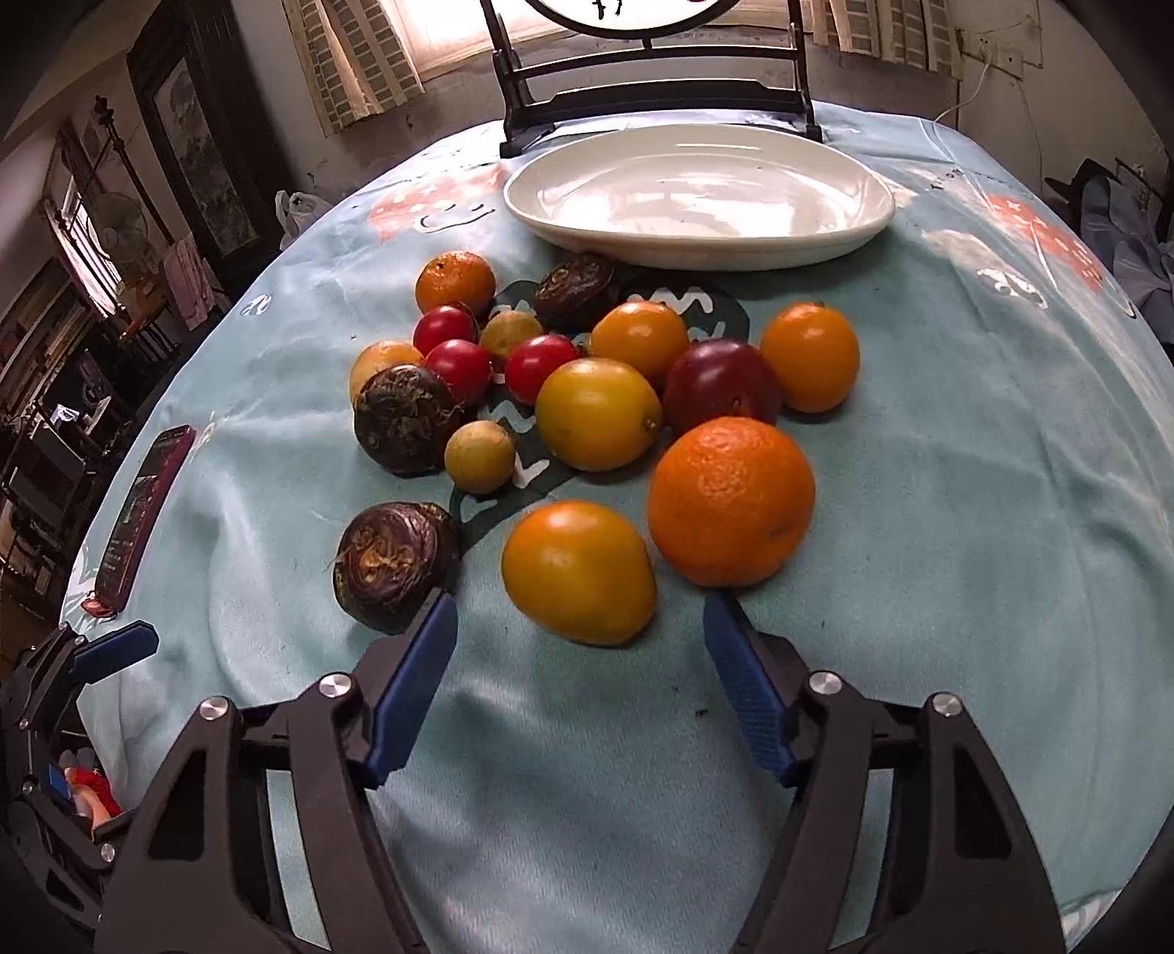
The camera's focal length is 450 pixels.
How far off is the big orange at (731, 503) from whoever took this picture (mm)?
102 mm.
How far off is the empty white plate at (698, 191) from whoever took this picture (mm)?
265 mm.
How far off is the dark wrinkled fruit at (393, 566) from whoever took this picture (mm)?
126 mm.
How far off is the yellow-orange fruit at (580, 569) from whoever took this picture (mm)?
108 mm.
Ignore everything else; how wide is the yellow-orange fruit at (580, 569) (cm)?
About 4.3 cm, judging by the image.
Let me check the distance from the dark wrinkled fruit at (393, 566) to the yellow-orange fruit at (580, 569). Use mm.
I get 59 mm.
